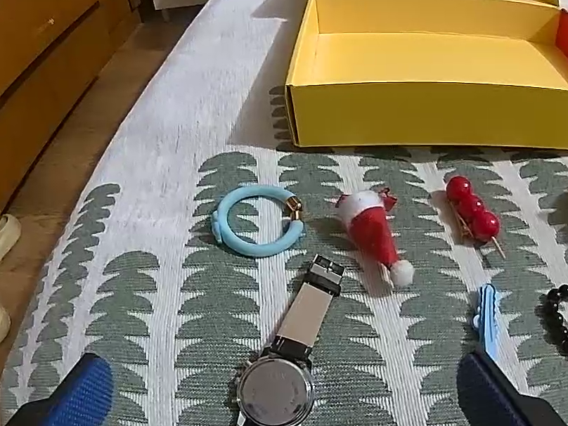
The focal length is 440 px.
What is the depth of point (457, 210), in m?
0.28
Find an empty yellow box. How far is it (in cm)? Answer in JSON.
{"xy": [479, 107], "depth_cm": 28.5}
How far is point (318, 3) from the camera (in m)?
0.47
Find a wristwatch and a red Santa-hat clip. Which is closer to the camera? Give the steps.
Wristwatch: pixel (275, 395), depth ~ 20.3 cm
Red Santa-hat clip: pixel (373, 237), depth ~ 25.3 cm
Depths: 20.3 < 25.3
Closer to the camera: wristwatch
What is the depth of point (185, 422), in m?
0.20
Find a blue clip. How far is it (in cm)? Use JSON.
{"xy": [487, 314], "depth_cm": 22.3}
